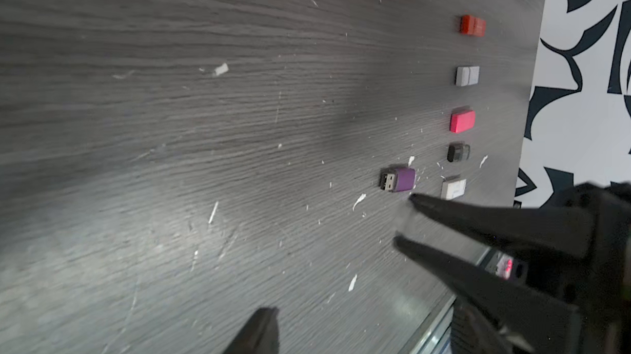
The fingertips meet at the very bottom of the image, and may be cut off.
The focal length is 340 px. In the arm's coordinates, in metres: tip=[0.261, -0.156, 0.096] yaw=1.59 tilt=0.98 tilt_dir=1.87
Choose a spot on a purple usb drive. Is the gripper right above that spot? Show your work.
Purple usb drive: pixel (397, 181)
Where the gripper would land: (196, 238)
Gap right in the picture ~ 0.159 m
Gap up in the picture ~ -0.025 m, after correcting for the viewing angle (in raw pixels, the point is above the landing spot)
Picture right, in the arm's axes = (cos(yaw), sin(yaw)) = (cos(1.59), sin(1.59)) = (-0.019, 1.000)
Picture up, in the arm's axes = (-sin(yaw), cos(yaw)) = (-1.000, -0.019)
Move = gap right * picture right + gap up * picture up = 0.159 * (-0.019, 1.000) + (-0.025) * (-1.000, -0.019) = (0.022, 0.159) m
Target = tip + move = (0.261, -0.156) + (0.022, 0.159) = (0.283, 0.003) m
Length of the move = sqrt(0.022**2 + 0.159**2) = 0.161 m
Lined up (within 0.02 m)? 0.161 >= 0.02, so no
